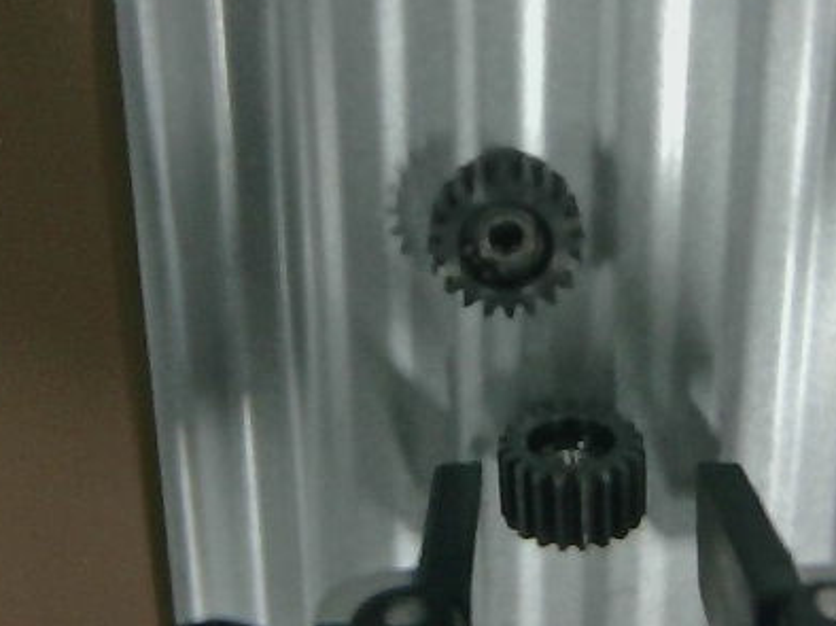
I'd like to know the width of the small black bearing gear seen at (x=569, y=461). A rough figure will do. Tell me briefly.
Looks like 2 centimeters.

